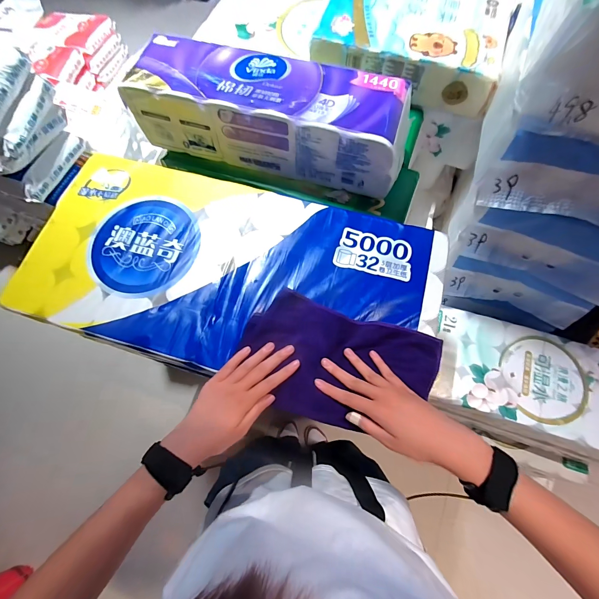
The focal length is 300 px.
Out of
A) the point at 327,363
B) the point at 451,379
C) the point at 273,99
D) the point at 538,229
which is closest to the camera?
the point at 327,363

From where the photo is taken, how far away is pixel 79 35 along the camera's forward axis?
4.833ft

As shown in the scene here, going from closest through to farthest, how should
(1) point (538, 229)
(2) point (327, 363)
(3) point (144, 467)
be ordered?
(3) point (144, 467), (2) point (327, 363), (1) point (538, 229)

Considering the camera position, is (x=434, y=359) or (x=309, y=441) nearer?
(x=434, y=359)

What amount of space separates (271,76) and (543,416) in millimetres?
878

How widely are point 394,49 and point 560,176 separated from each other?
374 mm

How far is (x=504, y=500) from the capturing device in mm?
286

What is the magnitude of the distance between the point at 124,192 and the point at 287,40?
0.527m

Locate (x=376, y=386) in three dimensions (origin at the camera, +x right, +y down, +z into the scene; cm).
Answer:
(10.3, 11.5, 39.7)

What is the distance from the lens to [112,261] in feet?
1.652

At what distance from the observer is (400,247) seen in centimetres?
49.4

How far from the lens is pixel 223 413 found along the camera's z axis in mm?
381

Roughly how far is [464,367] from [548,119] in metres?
0.516

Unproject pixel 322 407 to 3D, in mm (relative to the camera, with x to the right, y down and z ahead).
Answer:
(32, 149, 411)

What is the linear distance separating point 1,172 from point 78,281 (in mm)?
933

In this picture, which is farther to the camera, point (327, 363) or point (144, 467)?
point (327, 363)

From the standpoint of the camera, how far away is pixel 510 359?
0.714 meters

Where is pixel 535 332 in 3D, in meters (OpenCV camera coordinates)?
(0.571, 0.079, 0.721)

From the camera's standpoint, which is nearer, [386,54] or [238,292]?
[238,292]

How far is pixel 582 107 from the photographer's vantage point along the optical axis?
37.3cm

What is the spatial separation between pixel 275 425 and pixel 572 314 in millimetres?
1097

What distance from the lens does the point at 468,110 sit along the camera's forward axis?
0.603m

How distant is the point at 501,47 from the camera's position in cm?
55.4
